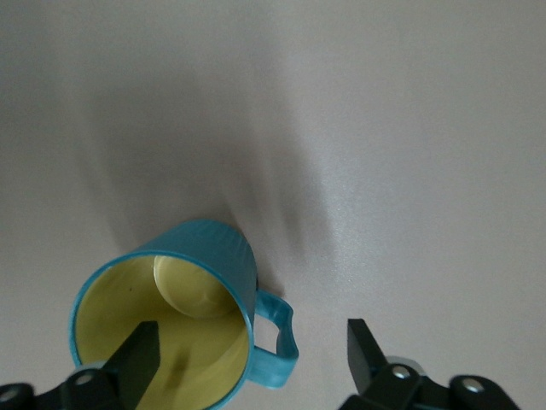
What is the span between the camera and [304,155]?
0.223 metres

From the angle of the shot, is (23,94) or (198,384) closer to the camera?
(198,384)

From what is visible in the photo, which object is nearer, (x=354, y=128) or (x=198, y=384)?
(x=198, y=384)

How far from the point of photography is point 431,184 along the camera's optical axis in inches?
8.92

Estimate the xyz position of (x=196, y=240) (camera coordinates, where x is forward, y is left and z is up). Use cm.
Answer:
(17.6, 4.2, -1.8)

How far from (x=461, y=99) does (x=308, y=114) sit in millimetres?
103

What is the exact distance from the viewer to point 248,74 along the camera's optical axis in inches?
8.50

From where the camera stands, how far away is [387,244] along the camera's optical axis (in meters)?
0.232

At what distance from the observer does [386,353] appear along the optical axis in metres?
0.245

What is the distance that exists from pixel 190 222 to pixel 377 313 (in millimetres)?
149

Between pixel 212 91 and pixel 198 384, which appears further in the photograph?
pixel 212 91

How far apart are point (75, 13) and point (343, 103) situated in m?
0.182

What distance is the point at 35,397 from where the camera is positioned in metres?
0.103

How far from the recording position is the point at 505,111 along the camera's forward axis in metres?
0.220

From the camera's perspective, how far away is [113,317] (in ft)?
0.569

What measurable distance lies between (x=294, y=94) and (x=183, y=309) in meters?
0.164

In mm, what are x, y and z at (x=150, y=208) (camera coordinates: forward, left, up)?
(228, 86, -2)

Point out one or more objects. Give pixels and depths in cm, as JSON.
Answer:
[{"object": "loop handle", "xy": [281, 337], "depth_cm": 19.1}]
